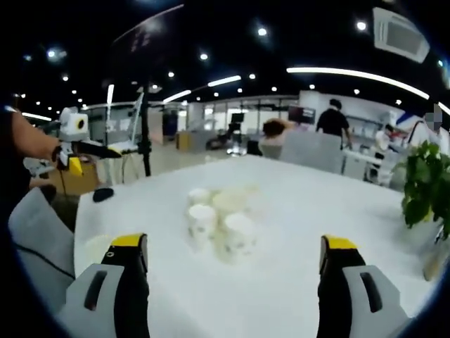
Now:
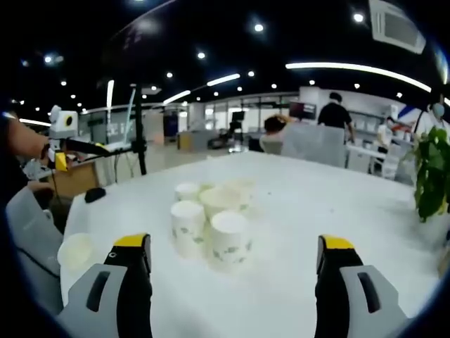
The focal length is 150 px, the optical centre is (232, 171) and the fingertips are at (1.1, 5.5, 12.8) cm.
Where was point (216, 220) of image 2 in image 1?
[229, 222]
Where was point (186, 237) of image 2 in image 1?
[202, 235]
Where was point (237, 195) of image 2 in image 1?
[243, 199]
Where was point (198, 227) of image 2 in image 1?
[212, 227]
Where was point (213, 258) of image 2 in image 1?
[224, 255]
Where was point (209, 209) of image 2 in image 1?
[221, 212]
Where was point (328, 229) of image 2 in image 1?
[327, 231]
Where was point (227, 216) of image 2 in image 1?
[238, 218]
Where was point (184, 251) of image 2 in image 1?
[198, 247]
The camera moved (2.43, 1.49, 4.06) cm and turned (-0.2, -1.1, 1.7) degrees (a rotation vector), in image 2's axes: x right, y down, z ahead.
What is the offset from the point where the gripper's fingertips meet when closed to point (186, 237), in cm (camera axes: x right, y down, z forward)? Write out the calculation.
Match in image 1: (202, 235)
Lens distortion: too large to triangulate
Estimated depth ~ 20.1 cm
Right of the camera ~ -6.8 cm
Down from the camera ~ 9.9 cm
Offset = (right, down, depth) - fingertips = (-6.8, 9.9, 20.1) - (1.1, 5.5, 12.8) = (-7.9, 4.4, 7.3) cm
Between the fingers? no
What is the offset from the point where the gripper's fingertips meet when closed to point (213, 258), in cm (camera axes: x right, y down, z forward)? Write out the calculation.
Match in image 1: (224, 255)
Lens distortion: too large to triangulate
Estimated depth ~ 19.2 cm
Right of the camera ~ -2.8 cm
Down from the camera ~ 12.7 cm
Offset = (right, down, depth) - fingertips = (-2.8, 12.7, 19.2) - (1.1, 5.5, 12.8) = (-3.9, 7.2, 6.4) cm
Between the fingers? no
